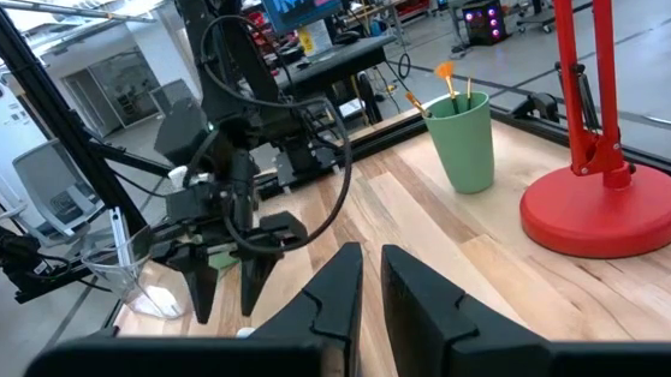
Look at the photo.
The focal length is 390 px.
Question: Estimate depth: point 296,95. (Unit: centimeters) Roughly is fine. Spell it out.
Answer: one hundred twenty-one centimetres

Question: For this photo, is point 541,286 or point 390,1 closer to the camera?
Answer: point 541,286

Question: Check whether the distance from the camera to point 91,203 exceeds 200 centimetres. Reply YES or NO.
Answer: YES

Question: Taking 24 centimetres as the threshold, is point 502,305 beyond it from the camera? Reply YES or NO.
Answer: YES

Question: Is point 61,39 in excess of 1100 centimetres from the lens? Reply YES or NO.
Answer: NO

